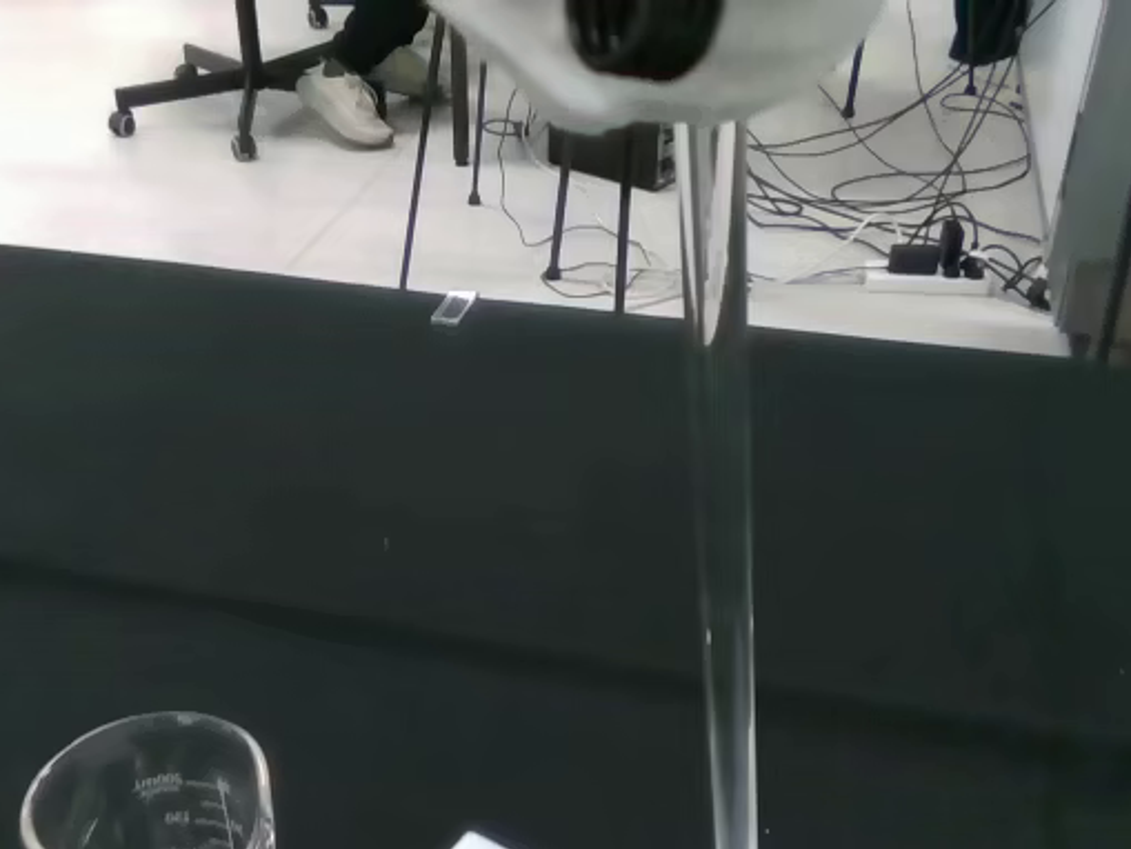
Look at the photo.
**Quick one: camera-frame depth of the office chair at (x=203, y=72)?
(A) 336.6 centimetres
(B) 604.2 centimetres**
(A)

